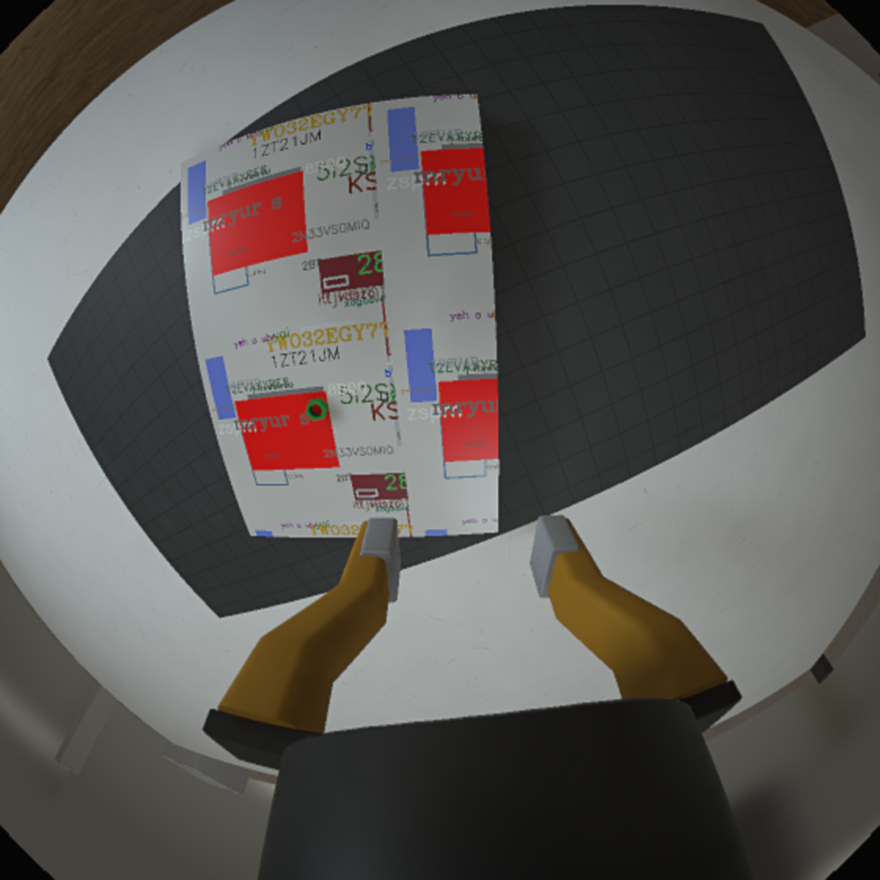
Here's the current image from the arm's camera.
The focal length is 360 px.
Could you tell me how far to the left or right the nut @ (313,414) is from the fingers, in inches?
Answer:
left by 2.8 in
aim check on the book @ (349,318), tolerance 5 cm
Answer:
no
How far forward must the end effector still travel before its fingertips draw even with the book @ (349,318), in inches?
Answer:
3.0 in
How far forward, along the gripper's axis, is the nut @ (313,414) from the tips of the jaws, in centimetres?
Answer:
7.4 cm
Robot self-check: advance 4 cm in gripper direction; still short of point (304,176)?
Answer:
yes
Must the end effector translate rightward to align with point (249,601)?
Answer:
no
